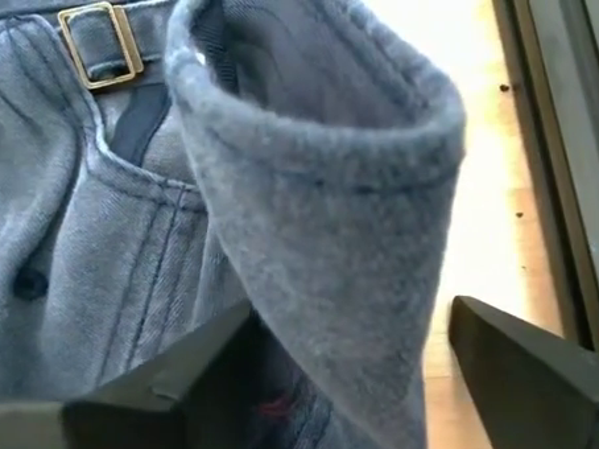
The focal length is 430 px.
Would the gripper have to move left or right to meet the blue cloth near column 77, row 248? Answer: Left.
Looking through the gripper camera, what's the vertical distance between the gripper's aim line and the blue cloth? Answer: Up 1.1 cm.
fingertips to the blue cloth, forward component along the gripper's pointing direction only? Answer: 1.5 cm.
